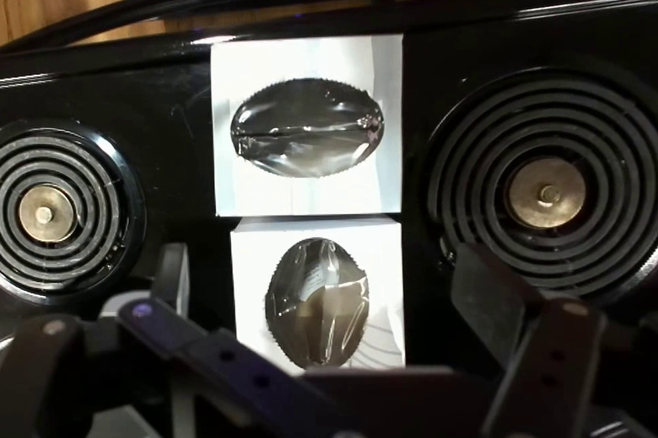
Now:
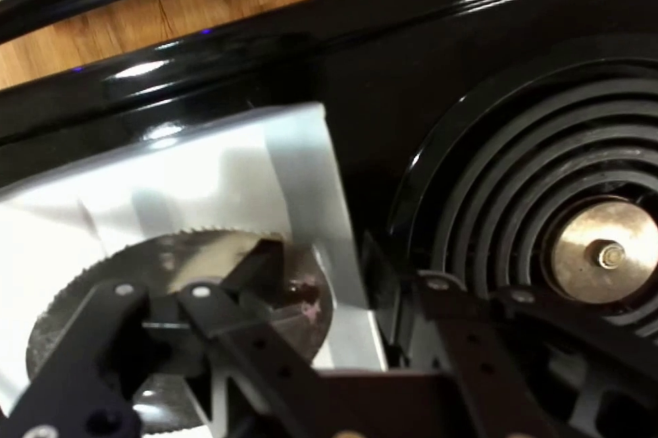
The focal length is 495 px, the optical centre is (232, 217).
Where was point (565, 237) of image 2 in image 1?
[521, 176]
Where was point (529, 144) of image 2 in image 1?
[504, 111]
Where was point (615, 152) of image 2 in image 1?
[565, 127]
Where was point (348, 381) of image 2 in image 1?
on the gripper
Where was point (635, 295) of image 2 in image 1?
[564, 225]
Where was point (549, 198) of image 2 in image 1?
[513, 149]
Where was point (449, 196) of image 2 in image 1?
[448, 137]
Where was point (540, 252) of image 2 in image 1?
[503, 185]
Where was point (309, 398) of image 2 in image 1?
on the gripper
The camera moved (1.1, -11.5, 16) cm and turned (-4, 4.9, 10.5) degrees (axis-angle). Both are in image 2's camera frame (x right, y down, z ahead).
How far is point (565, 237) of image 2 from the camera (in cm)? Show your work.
Same point in image 1: (521, 176)
Lens distortion: small
Corrected for the turn = (521, 176) rotated by (4, -4.9, -10.5) degrees = (455, 97)
Parallax in y = 97 − 237 = -140 px
Pixels from centre = 97 − 217 = -120 px
Depth = (focal length × move down − pixels from centre × move ahead) ÷ parallax = (495 × (-11.5) − (-120) × 16) ÷ (-140) = (-5692.5 − (-1920)) ÷ (-140) = -3772.5 ÷ (-140) = 26.9 cm
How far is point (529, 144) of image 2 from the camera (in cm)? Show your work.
Same point in image 1: (504, 111)
Lens distortion: small
Corrected for the turn = (504, 111) rotated by (4, -4.9, -10.5) degrees = (430, 36)
Parallax in y = 36 − 144 = -108 px
Pixels from centre = 36 − 217 = -181 px
Depth = (focal length × move down − pixels from centre × move ahead) ÷ parallax = (495 × (-11.5) − (-181) × 16) ÷ (-108) = (-5692.5 − (-2896)) ÷ (-108) = -2796.5 ÷ (-108) = 25.9 cm
